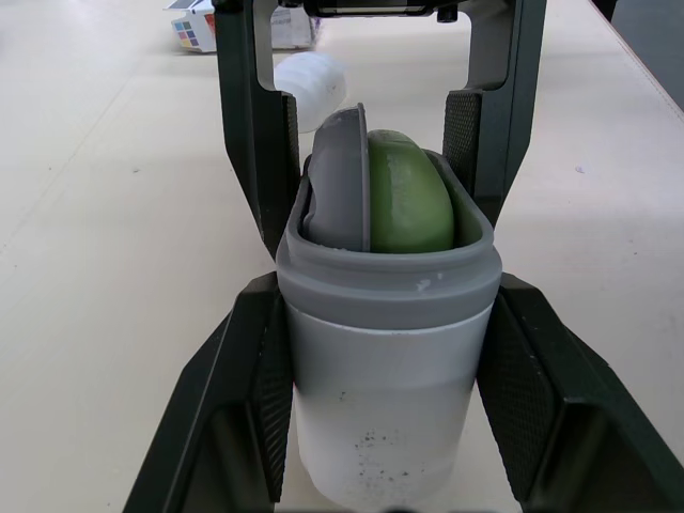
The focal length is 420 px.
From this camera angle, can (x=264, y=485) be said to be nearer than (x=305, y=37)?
Yes

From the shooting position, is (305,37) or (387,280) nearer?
(387,280)

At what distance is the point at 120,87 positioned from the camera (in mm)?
308

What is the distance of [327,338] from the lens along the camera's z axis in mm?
73

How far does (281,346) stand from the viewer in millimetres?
76

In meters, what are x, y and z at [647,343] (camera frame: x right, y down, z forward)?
(0.108, 0.031, 0.149)

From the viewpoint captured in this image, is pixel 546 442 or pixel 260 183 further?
pixel 260 183

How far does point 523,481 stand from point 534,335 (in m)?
0.025

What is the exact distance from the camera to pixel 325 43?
334mm

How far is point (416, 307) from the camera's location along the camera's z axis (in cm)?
6.7

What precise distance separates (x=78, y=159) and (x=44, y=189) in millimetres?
27

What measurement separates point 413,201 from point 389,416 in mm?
40

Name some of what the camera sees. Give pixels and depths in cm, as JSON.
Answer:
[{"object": "grey insert", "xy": [339, 171], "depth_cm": 7.5}, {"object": "soap case", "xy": [385, 406], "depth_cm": 7.8}]

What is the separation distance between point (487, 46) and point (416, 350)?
0.238ft

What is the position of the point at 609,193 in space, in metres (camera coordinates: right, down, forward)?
(0.129, -0.030, 0.203)

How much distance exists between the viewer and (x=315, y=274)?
71 millimetres

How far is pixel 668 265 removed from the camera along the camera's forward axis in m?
0.172

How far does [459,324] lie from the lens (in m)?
0.071
